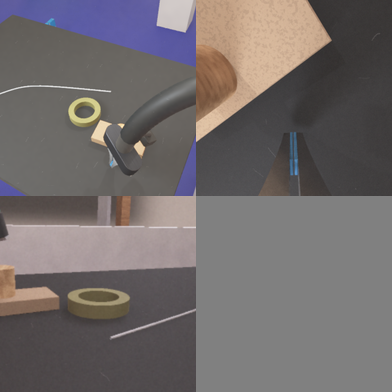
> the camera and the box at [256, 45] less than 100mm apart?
Yes.
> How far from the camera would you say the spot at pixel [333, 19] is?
83mm.
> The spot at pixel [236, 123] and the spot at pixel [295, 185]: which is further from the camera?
The spot at pixel [295, 185].
